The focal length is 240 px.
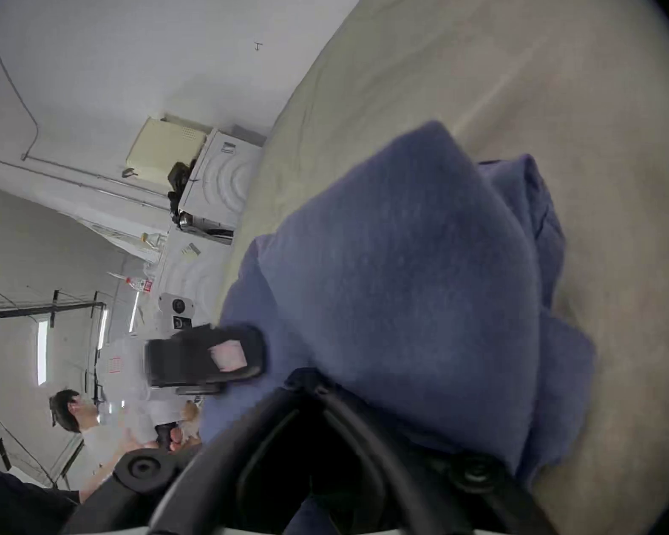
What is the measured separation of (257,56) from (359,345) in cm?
127.7

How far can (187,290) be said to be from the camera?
1.029 m

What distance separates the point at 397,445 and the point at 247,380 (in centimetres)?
12.0

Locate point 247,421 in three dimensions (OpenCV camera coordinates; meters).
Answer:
(-0.027, 0.049, 0.064)

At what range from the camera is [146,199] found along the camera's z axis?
163.2cm

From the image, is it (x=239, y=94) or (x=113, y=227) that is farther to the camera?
(x=113, y=227)

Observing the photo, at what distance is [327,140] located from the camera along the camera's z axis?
228mm

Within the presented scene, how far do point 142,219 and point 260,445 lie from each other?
229.1cm

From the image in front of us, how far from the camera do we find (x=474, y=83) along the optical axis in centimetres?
7.7

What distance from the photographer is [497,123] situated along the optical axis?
6.8 centimetres

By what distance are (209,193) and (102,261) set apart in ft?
8.432

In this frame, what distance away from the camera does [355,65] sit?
22.1 cm

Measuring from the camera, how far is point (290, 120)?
22.51 inches

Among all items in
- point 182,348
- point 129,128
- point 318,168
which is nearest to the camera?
point 182,348

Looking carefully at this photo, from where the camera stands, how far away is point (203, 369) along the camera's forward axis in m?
0.138

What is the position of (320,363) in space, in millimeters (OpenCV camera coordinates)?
(-6, 45, 107)

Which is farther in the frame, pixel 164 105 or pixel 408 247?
pixel 164 105

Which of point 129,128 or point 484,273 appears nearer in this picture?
point 484,273

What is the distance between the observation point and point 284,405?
0.075 m

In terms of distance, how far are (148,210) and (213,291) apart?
4.273ft

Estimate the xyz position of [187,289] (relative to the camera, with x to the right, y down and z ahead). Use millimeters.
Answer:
(-713, 108, 1030)

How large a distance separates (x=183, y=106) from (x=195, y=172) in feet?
1.771

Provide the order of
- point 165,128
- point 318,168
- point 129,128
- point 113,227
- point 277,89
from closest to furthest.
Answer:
point 318,168 → point 277,89 → point 165,128 → point 129,128 → point 113,227
